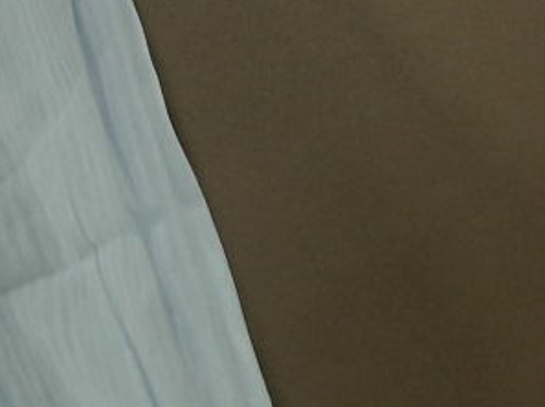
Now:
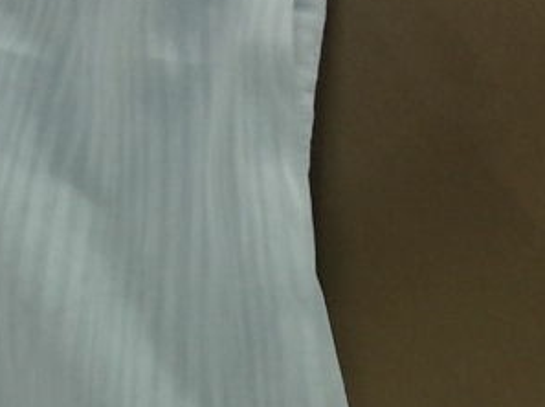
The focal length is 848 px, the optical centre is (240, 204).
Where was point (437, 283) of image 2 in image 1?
[415, 393]
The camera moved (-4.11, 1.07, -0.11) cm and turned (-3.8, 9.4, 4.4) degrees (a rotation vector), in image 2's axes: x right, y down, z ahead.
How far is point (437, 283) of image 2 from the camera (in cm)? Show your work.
Same point in image 1: (415, 393)
Lens distortion: small
Corrected for the turn = (415, 393) rotated by (3.8, -9.4, -4.4) degrees = (284, 323)
Parallax in x = 284 − 437 = -153 px
Pixels from centre = 284 − 240 = 44 px
Depth = (focal length × move right − pixels from centre × move ahead) / parallax = (848 × (-4.11) − 44 × (-0.11)) / (-153) = (-3485.28 − (-4.84)) / (-153) = -3480.44 / (-153) = 22.7 cm
